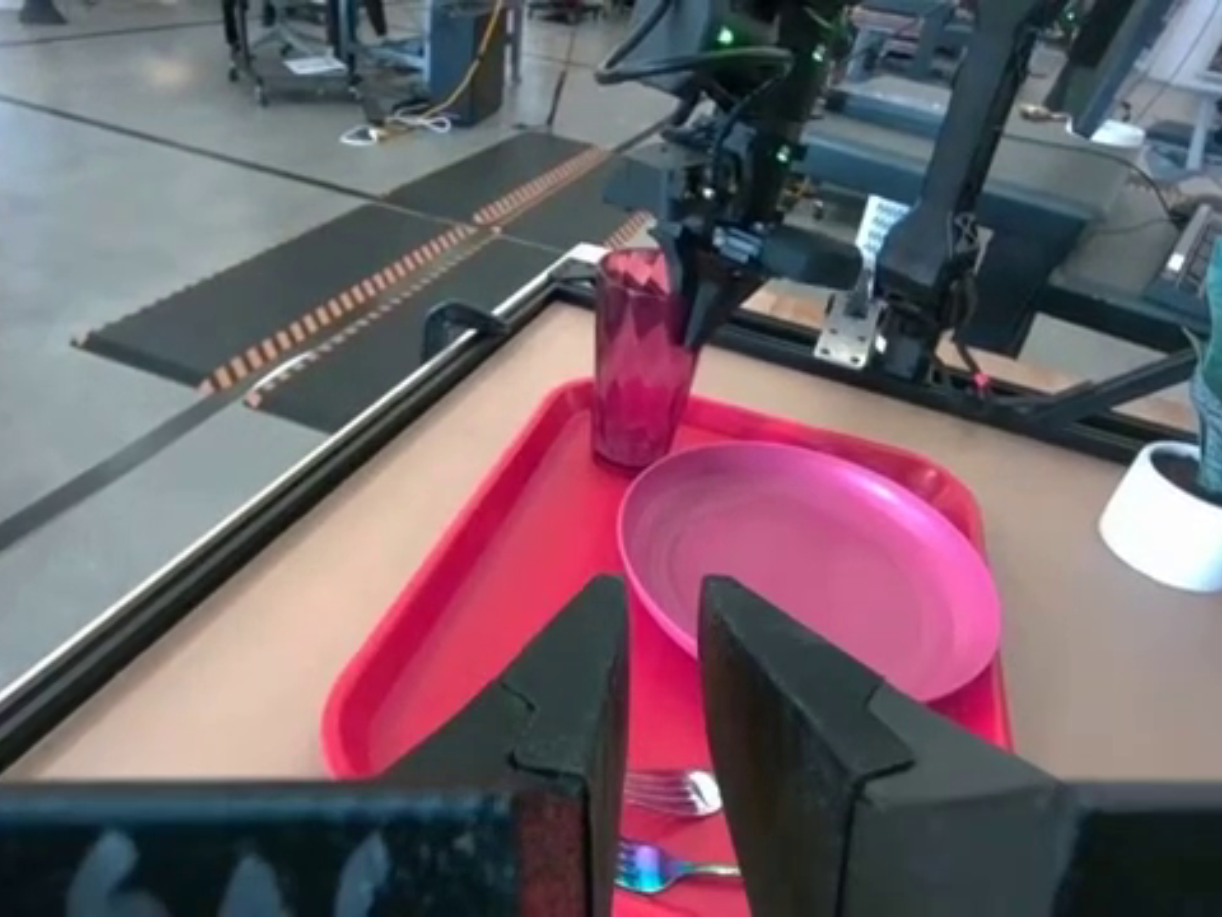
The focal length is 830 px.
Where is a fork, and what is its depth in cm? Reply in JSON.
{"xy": [647, 867], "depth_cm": 39.5}
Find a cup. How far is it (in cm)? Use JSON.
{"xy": [642, 357], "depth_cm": 58.6}
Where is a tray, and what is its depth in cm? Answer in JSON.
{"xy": [528, 538], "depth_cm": 58.7}
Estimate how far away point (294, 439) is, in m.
2.15
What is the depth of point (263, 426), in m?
2.18
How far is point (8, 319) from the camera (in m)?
2.48
